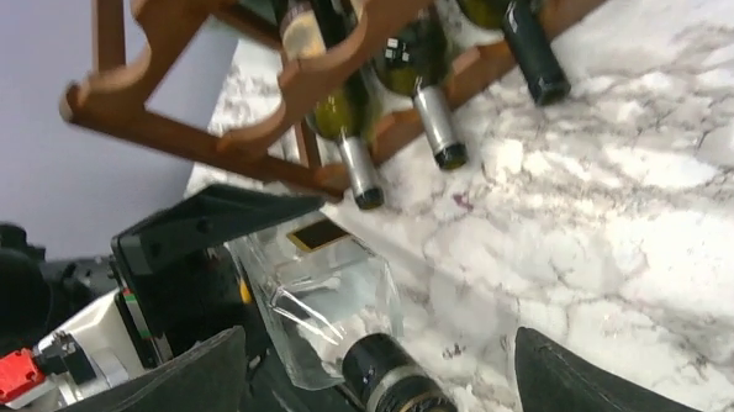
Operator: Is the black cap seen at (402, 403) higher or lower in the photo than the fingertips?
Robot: lower
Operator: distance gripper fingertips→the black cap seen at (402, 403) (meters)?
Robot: approximately 0.04 meters
